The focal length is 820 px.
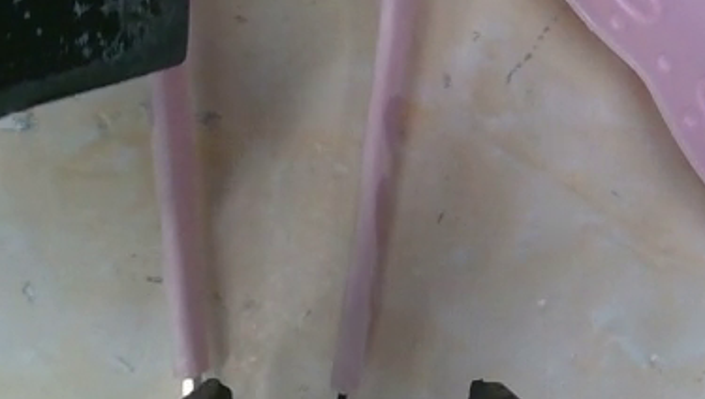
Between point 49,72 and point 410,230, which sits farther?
point 410,230

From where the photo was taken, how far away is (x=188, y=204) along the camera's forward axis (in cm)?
18.2

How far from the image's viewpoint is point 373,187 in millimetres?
181

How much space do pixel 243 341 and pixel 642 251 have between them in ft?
0.29

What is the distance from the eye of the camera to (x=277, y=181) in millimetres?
182

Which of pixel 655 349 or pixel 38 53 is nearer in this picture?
pixel 38 53

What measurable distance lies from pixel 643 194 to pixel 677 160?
11 mm

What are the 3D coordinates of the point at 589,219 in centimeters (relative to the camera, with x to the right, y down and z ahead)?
(5.2, 0.5, 17.7)

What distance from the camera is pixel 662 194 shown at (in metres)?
0.18

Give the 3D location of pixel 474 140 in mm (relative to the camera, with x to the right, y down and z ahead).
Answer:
(27, -13, 181)

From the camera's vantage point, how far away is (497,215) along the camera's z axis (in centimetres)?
17.9

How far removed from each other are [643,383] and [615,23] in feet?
0.25

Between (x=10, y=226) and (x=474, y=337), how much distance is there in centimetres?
10.6

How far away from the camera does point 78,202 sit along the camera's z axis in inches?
7.23

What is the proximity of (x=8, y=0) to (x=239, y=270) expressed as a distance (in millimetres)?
91

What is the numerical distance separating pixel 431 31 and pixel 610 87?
0.135ft

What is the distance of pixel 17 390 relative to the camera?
0.588 ft

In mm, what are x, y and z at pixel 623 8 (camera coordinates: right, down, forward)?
(55, -38, 166)

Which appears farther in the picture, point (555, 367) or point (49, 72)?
point (555, 367)

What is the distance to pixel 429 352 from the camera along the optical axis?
0.577 ft

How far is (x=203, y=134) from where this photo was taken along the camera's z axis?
0.604ft
